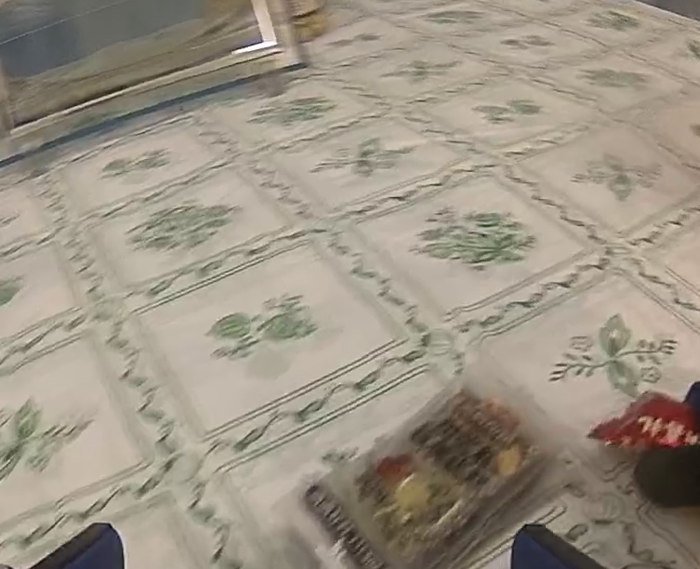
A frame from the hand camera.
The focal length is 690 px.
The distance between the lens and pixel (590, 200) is 31.9 cm.
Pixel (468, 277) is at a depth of 27.8 cm.
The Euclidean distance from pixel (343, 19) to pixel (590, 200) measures 32.7 cm.
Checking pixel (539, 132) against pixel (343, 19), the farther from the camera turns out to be pixel (343, 19).
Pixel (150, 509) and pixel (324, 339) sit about 9.0 cm from each other.
